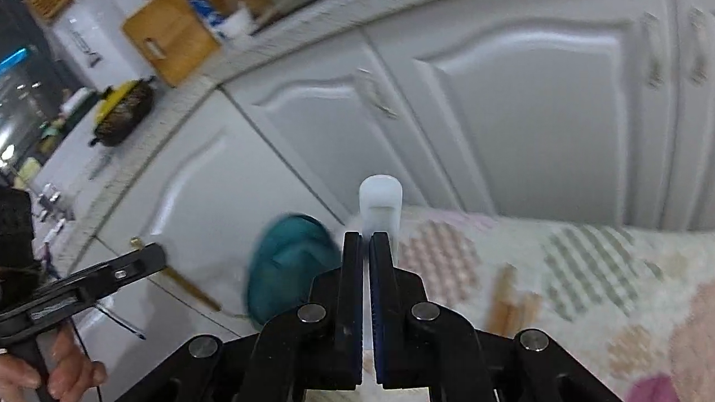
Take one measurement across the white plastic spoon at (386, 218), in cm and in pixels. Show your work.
Real size ≈ 1.3 cm
Endpoints: (361, 218), (400, 218)
Apparent size = 400 - 361 = 39 px
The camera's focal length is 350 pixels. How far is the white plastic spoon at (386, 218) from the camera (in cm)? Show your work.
Distance = focal length * real size / apparent size = 350 * 1.3 / 39 = 11.7 cm
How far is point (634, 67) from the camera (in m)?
0.340
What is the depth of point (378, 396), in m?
0.296
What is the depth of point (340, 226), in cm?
110.5
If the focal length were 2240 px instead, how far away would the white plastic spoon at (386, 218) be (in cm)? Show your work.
Distance = focal length * real size / apparent size = 2240 * 1.3 / 39 = 74.7 cm
